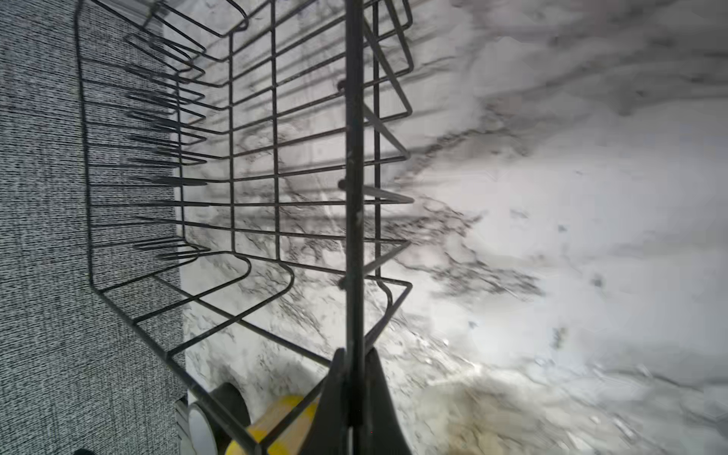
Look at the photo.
The image puts pixel x=607, y=130 at a depth of 5 inches.
From where the picture was taken, pixel x=212, y=250 is about 16 inches away.
When pixel x=595, y=86 and pixel x=319, y=99 are compared by camera distance, the farther is pixel x=319, y=99.
Between pixel x=126, y=221 and pixel x=248, y=110, the one lying at greater depth is pixel x=126, y=221.
The distance between the lens and pixel x=300, y=439 is 10 inches.
The real-world distance between pixel x=319, y=99 and pixel x=300, y=439 is approximately 12 inches.
